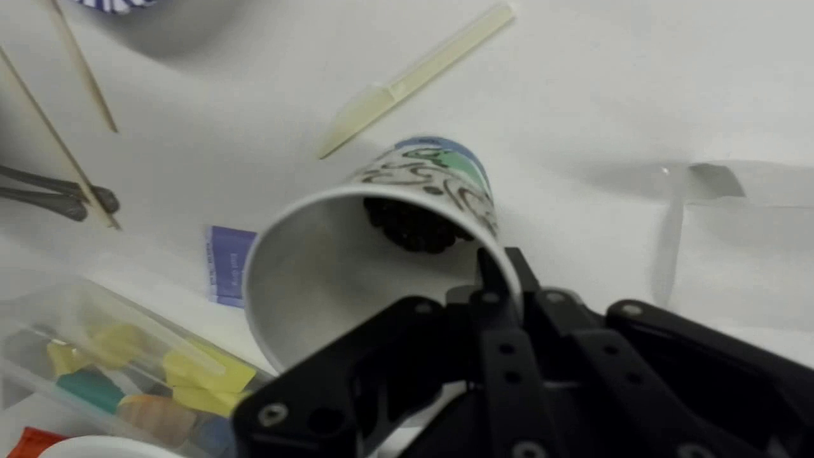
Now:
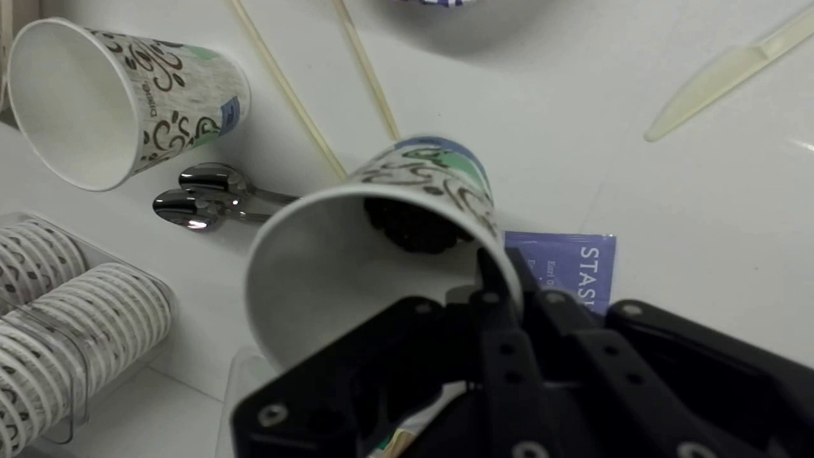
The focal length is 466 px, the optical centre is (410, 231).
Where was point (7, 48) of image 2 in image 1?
out of view
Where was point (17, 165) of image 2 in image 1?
out of view
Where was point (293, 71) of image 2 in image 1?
[12, 49]
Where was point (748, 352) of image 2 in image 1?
on the gripper
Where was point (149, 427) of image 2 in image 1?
out of view
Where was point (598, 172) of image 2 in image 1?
[281, 180]
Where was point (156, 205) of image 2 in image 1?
out of view
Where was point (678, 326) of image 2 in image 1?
on the gripper
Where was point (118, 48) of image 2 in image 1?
out of view
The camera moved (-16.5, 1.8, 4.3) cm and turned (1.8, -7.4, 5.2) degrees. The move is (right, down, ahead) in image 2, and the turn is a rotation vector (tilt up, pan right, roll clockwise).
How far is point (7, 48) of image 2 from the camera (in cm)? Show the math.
Match in image 1: out of view, so can't triangulate
Depth by eye ≈ 34.0 cm
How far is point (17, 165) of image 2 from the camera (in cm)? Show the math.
Match in image 1: out of view, so can't triangulate
Depth by eye ≈ 43.9 cm
